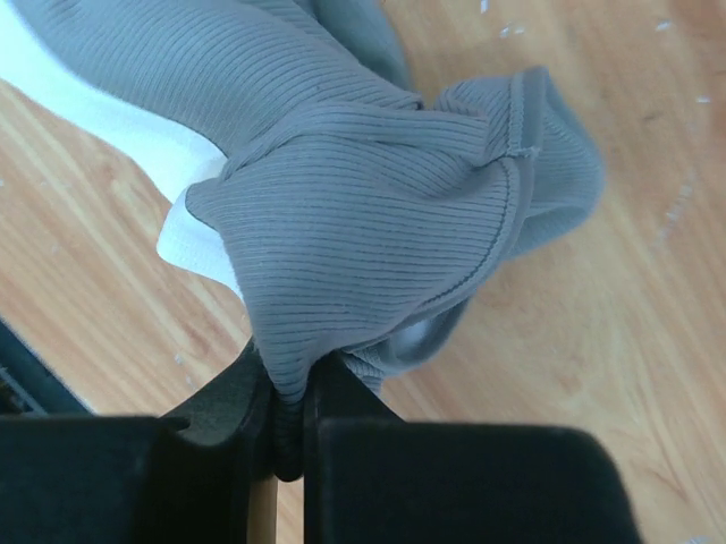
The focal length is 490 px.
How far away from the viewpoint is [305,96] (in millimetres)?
118

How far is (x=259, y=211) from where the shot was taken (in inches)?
4.27

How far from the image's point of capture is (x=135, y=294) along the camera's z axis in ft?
0.592

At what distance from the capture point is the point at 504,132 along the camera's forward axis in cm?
13.1

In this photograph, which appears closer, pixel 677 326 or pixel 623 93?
pixel 623 93

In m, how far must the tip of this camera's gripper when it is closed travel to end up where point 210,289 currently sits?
0.053

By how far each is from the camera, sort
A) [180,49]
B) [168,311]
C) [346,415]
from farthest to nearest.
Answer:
[168,311]
[180,49]
[346,415]

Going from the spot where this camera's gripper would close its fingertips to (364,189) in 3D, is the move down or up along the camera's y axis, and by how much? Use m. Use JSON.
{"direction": "up", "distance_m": 0.037}

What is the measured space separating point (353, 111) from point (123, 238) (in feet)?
0.354

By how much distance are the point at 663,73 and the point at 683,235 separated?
0.195 feet

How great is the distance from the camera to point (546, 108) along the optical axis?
14.7cm

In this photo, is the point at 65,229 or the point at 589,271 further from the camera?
the point at 589,271

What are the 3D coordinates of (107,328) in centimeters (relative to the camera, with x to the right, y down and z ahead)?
(-10.1, 2.2, 18.4)

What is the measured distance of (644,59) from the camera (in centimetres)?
16.9

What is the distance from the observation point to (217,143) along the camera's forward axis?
0.433ft

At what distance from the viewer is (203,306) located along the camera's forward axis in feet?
0.604

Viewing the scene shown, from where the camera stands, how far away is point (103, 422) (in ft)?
0.105

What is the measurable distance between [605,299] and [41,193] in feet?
0.706

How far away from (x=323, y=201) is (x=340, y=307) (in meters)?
0.024

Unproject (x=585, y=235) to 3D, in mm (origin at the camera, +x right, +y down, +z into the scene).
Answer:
(82, -14, 187)

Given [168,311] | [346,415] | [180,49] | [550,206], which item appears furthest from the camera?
[168,311]

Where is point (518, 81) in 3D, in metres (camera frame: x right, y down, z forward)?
(0.042, -0.052, 0.135)

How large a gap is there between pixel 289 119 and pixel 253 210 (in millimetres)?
24

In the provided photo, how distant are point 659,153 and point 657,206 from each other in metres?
0.019

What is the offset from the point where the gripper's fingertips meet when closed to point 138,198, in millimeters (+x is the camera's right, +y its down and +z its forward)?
(-61, -45, 21)

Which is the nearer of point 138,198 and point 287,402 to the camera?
point 287,402

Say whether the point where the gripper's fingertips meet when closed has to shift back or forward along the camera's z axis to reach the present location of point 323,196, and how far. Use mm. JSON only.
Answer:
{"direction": "back", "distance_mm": 40}
